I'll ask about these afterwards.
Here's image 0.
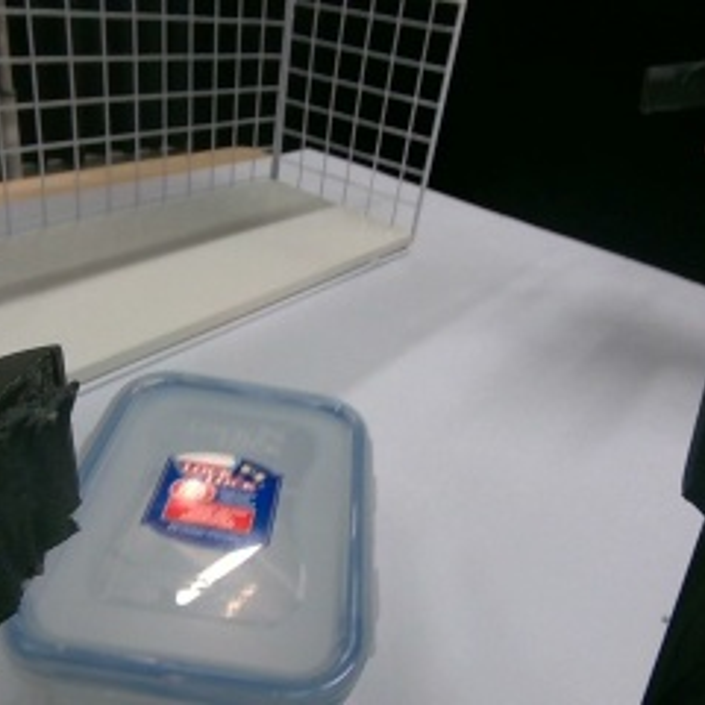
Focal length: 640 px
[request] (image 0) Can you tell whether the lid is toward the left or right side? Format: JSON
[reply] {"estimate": "left"}
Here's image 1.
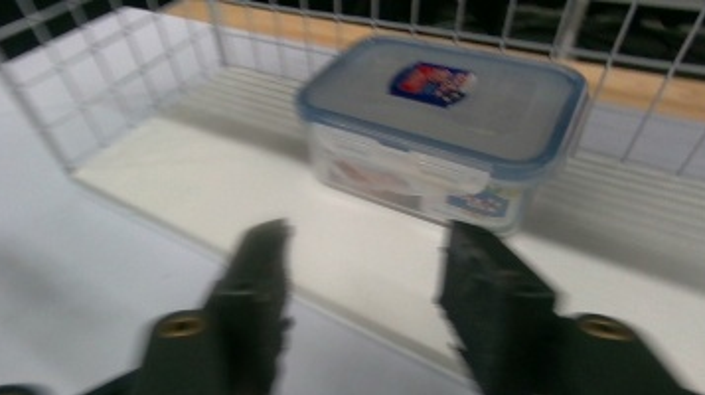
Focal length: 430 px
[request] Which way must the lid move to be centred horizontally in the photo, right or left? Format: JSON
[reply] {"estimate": "left"}
